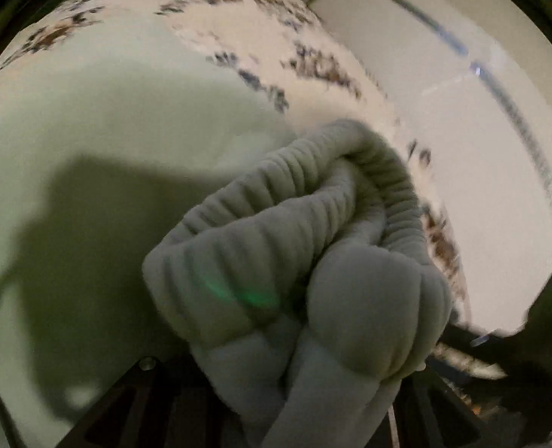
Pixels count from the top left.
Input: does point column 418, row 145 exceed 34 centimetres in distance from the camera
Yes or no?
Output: yes
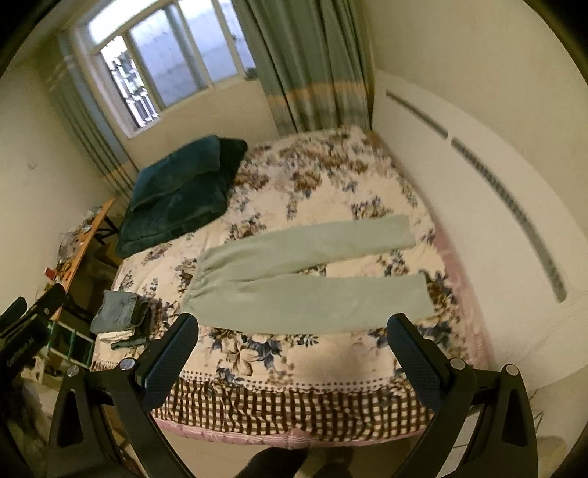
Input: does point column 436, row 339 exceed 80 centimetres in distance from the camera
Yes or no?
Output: no
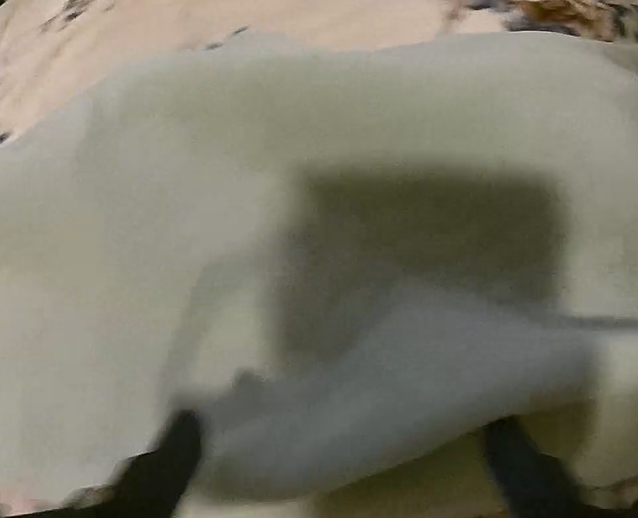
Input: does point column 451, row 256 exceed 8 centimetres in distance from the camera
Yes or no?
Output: yes
